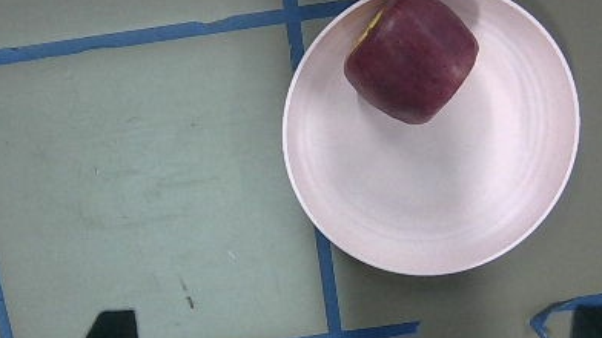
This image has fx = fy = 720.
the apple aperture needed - 0.064 m
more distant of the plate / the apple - the plate
